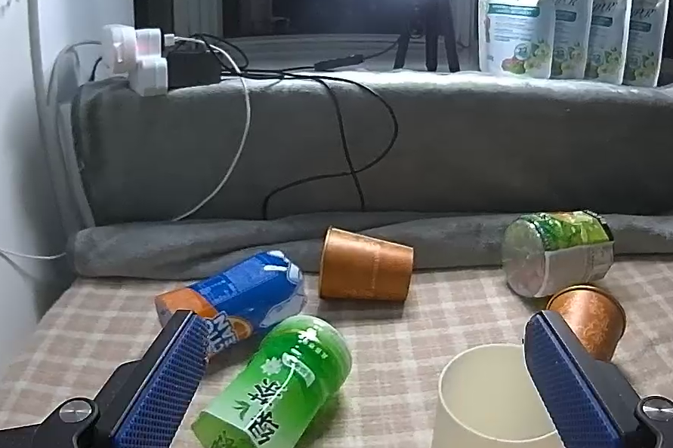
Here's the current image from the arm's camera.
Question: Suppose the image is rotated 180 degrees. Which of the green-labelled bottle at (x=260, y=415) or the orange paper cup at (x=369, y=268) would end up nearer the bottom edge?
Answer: the orange paper cup

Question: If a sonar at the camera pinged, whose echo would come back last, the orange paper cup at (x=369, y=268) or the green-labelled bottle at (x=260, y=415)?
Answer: the orange paper cup

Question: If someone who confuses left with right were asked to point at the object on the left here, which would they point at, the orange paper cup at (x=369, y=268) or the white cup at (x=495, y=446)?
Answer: the white cup

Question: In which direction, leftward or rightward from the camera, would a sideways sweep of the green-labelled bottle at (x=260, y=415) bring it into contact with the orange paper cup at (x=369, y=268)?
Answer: rightward

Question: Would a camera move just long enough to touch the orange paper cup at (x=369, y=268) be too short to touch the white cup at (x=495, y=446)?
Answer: no

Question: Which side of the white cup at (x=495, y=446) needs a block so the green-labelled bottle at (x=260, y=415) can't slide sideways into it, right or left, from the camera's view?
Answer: left

